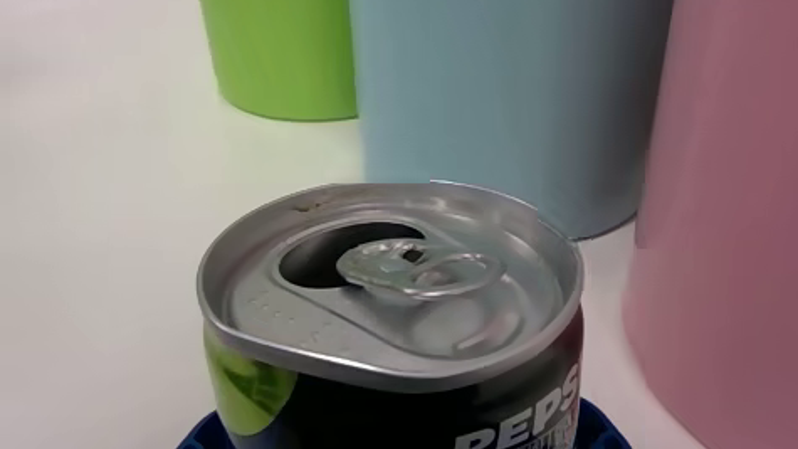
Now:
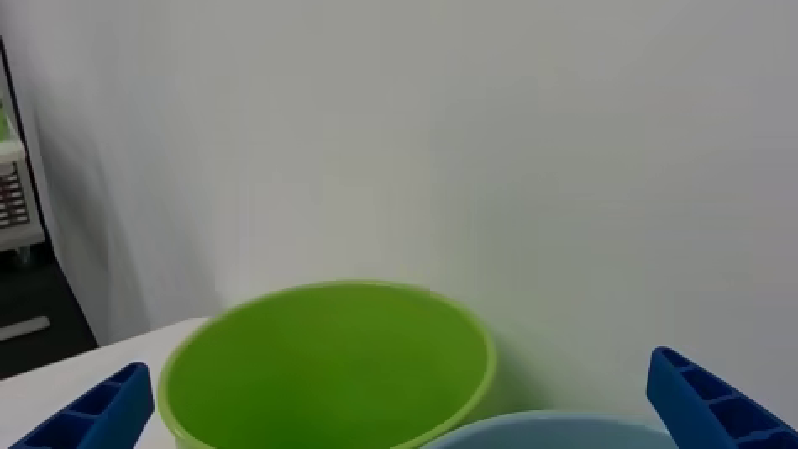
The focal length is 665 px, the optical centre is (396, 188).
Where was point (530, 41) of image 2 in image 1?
out of view
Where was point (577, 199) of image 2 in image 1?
out of view
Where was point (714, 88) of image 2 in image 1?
out of view
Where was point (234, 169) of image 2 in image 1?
out of view
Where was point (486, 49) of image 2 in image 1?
out of view
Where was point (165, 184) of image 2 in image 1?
out of view
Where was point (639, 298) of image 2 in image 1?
out of view
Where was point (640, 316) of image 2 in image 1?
out of view
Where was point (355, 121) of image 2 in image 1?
out of view
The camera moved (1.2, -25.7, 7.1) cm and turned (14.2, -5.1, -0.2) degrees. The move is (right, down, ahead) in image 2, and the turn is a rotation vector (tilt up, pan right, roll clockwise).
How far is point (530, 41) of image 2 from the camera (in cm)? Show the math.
Match in image 1: out of view, so can't triangulate
Depth by eye ≈ 31.3 cm
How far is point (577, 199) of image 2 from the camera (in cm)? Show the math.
Match in image 1: out of view, so can't triangulate
Depth by eye ≈ 30.9 cm
